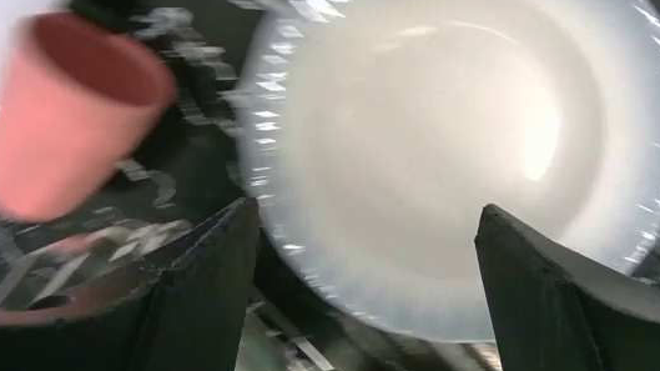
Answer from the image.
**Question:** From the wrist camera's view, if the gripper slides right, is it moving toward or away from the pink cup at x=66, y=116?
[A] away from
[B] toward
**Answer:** A

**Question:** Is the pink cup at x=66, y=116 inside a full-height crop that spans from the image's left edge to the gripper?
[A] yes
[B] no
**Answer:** A

